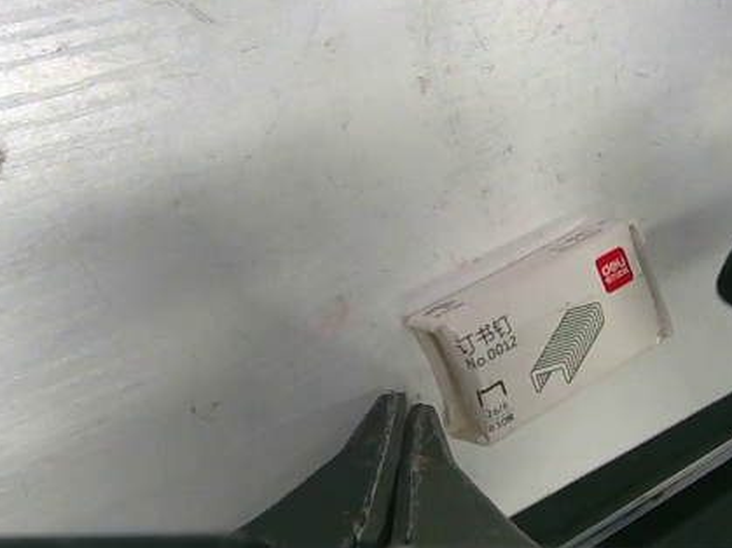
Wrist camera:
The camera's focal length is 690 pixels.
1. What's the range from the camera to the spot at pixel (x=654, y=397)?
A. 33 centimetres B. 5 centimetres C. 18 centimetres D. 10 centimetres
C
2. I need to know: is the spot at pixel (x=598, y=529) over 8 centimetres from the camera?
A. Yes B. No
A
3. How do the spot at pixel (x=84, y=39) and the spot at pixel (x=500, y=18) compare, which is closer to the camera?
A. the spot at pixel (x=500, y=18) B. the spot at pixel (x=84, y=39)
B
4. Distance of the spot at pixel (x=2, y=454) from the lens?
A. 13 centimetres B. 7 centimetres C. 3 centimetres
A
